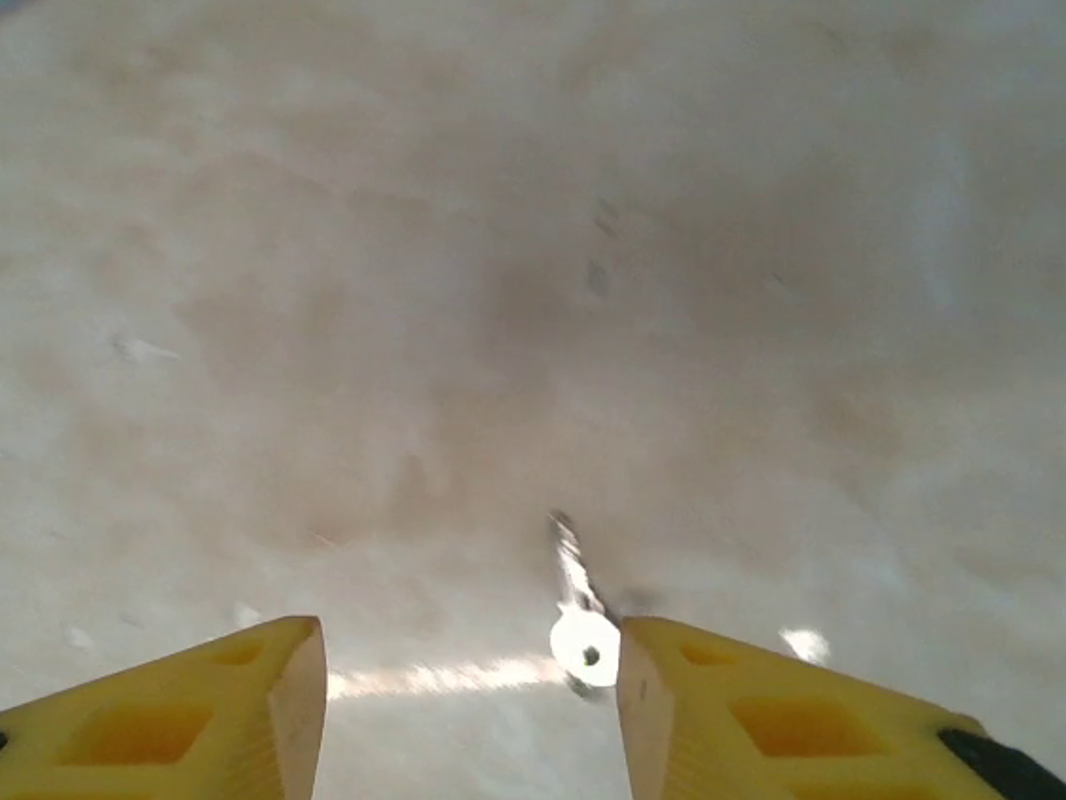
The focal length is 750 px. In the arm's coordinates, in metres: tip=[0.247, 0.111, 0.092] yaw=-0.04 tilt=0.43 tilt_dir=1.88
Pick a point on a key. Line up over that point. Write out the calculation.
Key: at (573, 588)
Going straight down, the gripper lands at: (523, 503)
Error right in the image ≈ 0.012 m
Error up in the image ≈ -0.021 m
Image right, in the arm's axes = (cos(yaw), sin(yaw)) = (cos(-0.04), sin(-0.04)) = (0.999, -0.040)
Image up, in the arm's axes = (-sin(yaw), cos(yaw)) = (0.040, 0.999)
Move = error right * image right + error up * image up = 0.012 * (0.999, -0.040) + (-0.021) * (0.040, 0.999) = (0.011, -0.021) m
Goal = tip + move = (0.247, 0.111) + (0.011, -0.021) = (0.258, 0.090) m
Length of the move = sqrt(0.011^2 + (-0.021)^2) = 0.024 m
Lined up to begin with (within 0.02 m)? 0.024 >= 0.02, so no
